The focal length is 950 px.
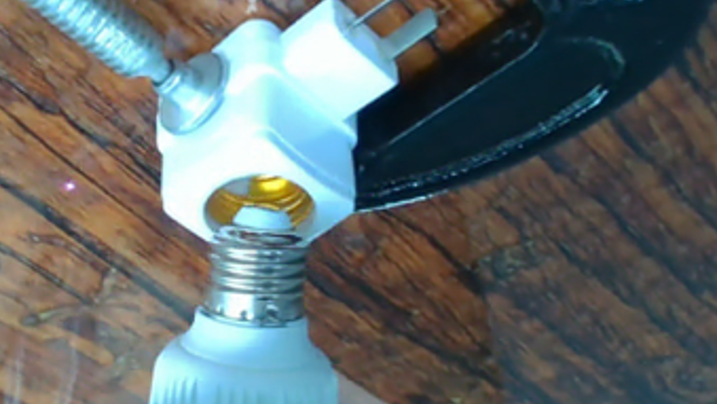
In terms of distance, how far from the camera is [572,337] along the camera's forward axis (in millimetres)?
389

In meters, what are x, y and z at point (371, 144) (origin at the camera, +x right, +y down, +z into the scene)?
(0.003, -0.016, 0.270)

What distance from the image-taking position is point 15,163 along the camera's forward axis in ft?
0.959

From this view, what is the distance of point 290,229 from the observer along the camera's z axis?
0.250 metres

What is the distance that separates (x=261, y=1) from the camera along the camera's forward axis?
254mm

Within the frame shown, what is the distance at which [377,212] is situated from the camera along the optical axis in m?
0.323

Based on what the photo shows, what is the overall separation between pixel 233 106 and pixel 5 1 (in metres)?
0.068

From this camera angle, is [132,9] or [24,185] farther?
[24,185]

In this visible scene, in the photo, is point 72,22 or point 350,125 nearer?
point 72,22

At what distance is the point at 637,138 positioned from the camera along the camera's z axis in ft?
1.003

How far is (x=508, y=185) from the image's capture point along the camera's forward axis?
0.318 meters

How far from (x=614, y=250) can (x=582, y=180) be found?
0.042m

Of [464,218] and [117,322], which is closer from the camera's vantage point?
[464,218]

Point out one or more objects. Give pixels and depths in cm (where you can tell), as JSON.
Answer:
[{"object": "white socket", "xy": [267, 123], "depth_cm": 23.5}, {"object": "black clamp", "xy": [563, 3], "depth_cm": 24.4}, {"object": "light bulb", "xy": [235, 394]}]

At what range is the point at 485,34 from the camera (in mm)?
264

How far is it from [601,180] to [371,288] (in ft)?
0.297

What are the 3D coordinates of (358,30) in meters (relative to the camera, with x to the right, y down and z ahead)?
(0.000, -0.045, 0.253)

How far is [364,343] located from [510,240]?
0.079 metres
